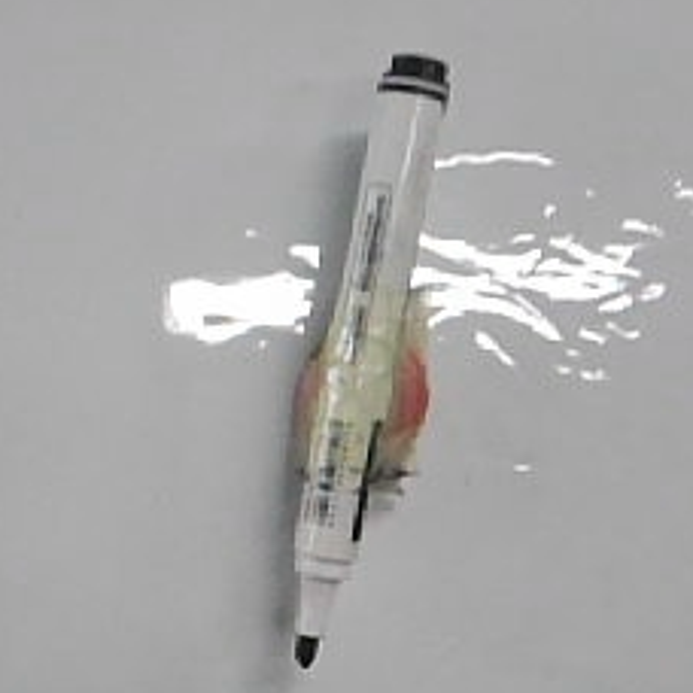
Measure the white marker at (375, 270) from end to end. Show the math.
True span ≈ 13.5 cm
Edge pixels: (303, 664), (415, 55)
Span in pixels = √((415 − 303)² + (664 − 55)²) = 619 px
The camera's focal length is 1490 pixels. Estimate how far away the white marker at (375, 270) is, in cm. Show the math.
Depth = focal length × true span ÷ span in pixels = 1490 × 13.5 ÷ 619 = 32.5 cm
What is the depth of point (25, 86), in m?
0.336
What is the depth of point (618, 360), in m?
0.357
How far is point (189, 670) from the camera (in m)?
0.351
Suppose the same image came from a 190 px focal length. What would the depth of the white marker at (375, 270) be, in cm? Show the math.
Depth = focal length × true span ÷ span in pixels = 190 × 13.5 ÷ 619 = 4.1 cm
